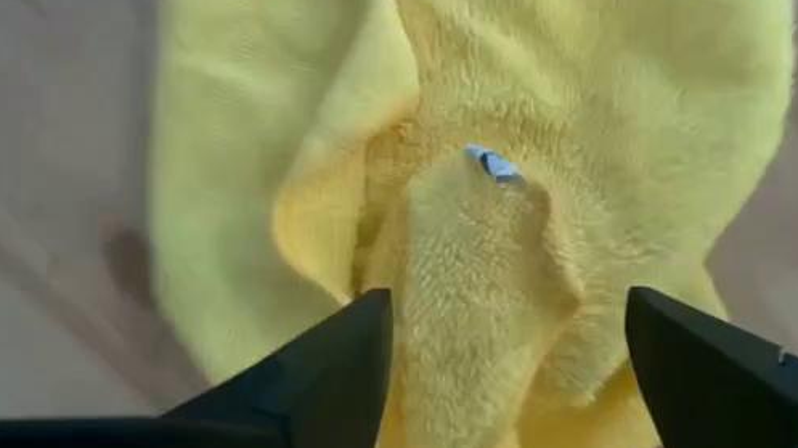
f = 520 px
Can you tell me the distance from the gripper's fingers to the crumpled yellow towel at pixel column 474, row 252?
Answer:
4 centimetres
